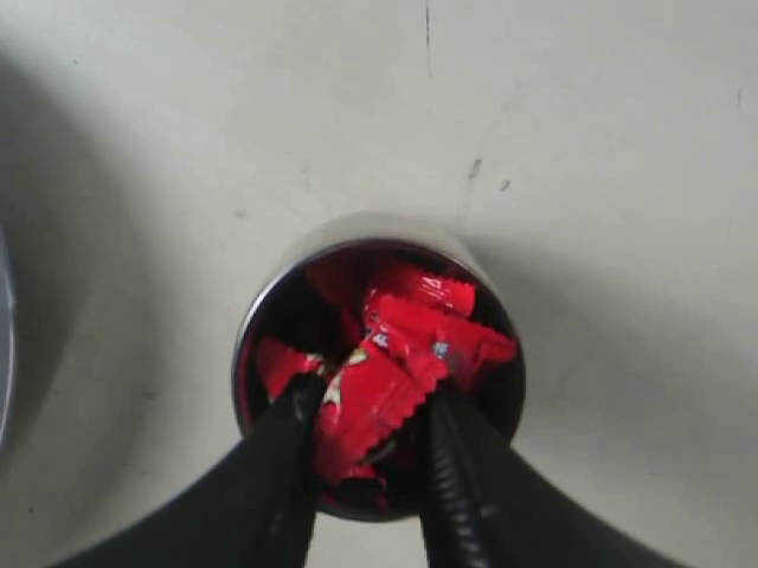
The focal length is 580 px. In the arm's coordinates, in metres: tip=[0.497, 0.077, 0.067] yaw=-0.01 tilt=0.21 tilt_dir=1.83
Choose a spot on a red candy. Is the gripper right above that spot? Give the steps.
Red candy: pixel (381, 411)
Going straight down, the gripper lands at: (375, 414)
Gap right in the picture ≈ 0.002 m
Gap up in the picture ≈ 0.008 m
Picture right, in the arm's axes = (cos(yaw), sin(yaw)) = (cos(-0.01), sin(-0.01)) = (1.000, -0.010)
Picture up, in the arm's axes = (-sin(yaw), cos(yaw)) = (0.010, 1.000)
Move = gap right * picture right + gap up * picture up = 0.002 * (1.000, -0.010) + 0.008 * (0.010, 1.000) = (0.002, 0.008) m
Goal = tip + move = (0.497, 0.077) + (0.002, 0.008) = (0.499, 0.085) m
Distance to move = sqrt(0.002^2 + 0.008^2) = 0.008 m
Lined up (within 0.02 m)? 0.008 < 0.02, so yes
